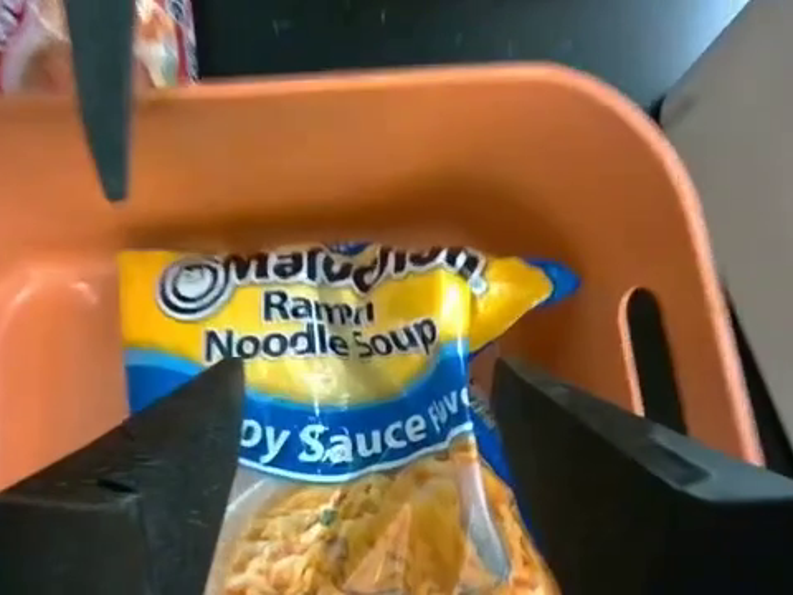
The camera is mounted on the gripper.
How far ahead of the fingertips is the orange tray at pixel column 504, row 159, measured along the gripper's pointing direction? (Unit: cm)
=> around 4.6 cm
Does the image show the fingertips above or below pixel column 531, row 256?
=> below
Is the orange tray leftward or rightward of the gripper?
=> right
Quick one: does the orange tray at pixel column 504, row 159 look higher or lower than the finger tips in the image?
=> higher
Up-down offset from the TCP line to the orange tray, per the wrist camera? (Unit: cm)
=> up: 4.0 cm
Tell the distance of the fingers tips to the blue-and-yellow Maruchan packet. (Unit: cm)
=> around 3.7 cm
